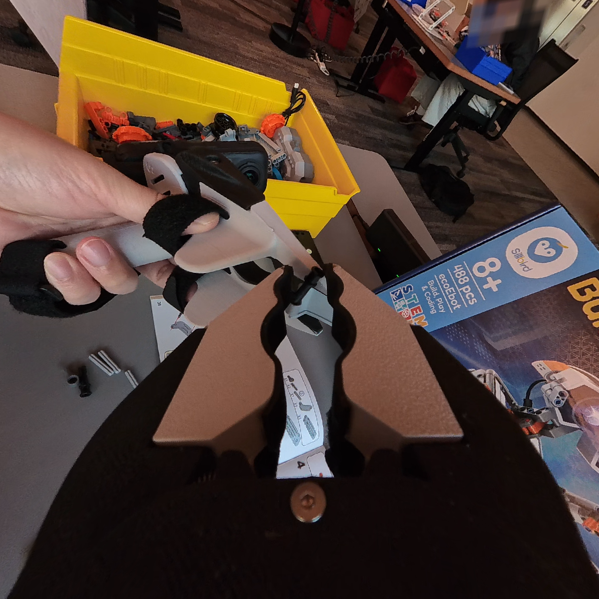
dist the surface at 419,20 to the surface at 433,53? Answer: 0.38 m
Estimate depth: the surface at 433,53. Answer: 1.63 m
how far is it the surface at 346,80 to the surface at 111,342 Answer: 3.27 m
